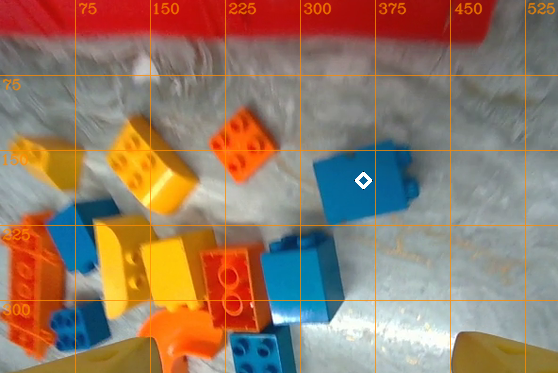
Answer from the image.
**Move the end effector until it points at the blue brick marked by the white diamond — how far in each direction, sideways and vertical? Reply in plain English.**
Translate 27 mm to the right and 14 mm up.

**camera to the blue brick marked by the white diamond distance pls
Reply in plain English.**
I'd say 166 mm.

